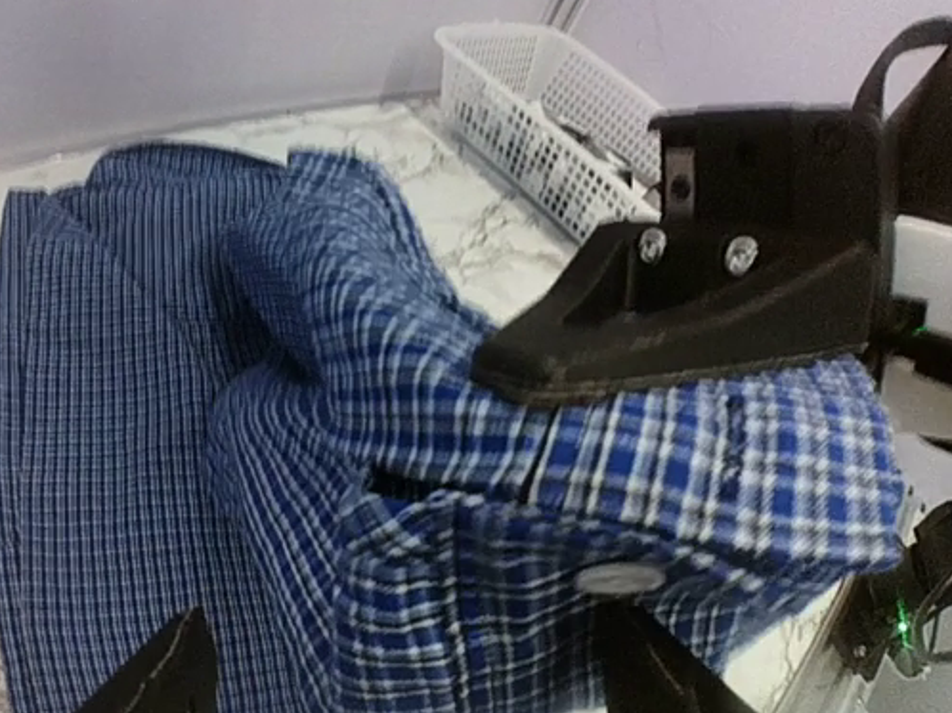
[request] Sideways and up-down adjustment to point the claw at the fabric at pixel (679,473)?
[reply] right: 0.038 metres and up: 0.032 metres
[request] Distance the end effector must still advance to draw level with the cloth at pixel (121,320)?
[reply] around 0.296 metres
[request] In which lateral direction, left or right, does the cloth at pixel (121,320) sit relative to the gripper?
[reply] left
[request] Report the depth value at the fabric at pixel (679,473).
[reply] around 0.083 metres
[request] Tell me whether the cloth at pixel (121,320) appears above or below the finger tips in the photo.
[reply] above
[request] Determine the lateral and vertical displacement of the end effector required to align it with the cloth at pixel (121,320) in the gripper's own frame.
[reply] left: 0.188 metres and down: 0.082 metres
